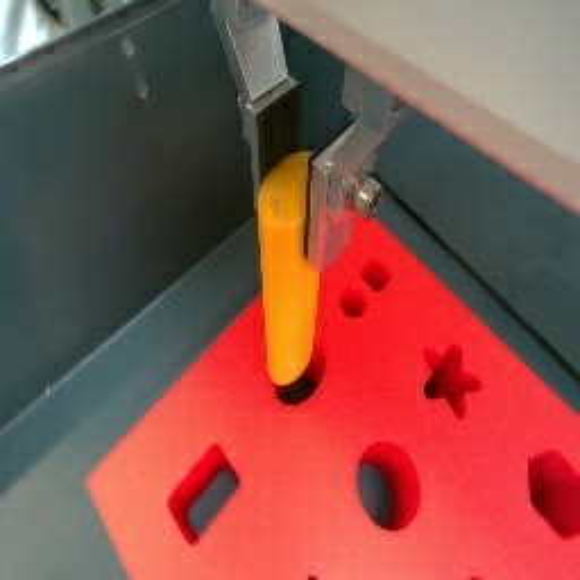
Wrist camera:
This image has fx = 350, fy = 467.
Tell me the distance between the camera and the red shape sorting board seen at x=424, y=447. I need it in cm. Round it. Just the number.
20
